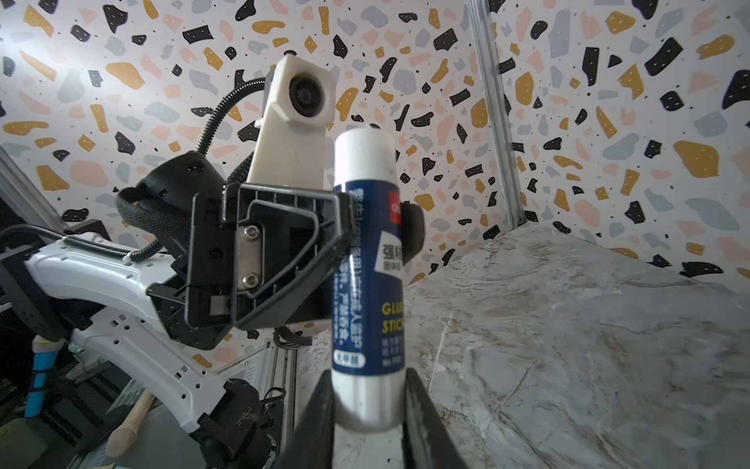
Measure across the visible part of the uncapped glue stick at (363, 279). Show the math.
Actual size ≈ 2.2 cm
Opposite edges: (333, 279), (402, 280)
Size in the image = √((402 − 333)² + (280 − 279)²) = 69 px
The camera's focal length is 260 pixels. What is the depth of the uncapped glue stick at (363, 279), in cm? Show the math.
Depth = focal length × actual size / size in the image = 260 × 2.2 / 69 = 8.3 cm
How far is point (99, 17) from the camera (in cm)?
50.1
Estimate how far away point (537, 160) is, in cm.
65.5
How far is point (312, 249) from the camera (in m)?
0.09
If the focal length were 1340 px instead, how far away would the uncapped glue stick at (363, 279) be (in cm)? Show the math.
Depth = focal length × actual size / size in the image = 1340 × 2.2 / 69 = 42.7 cm
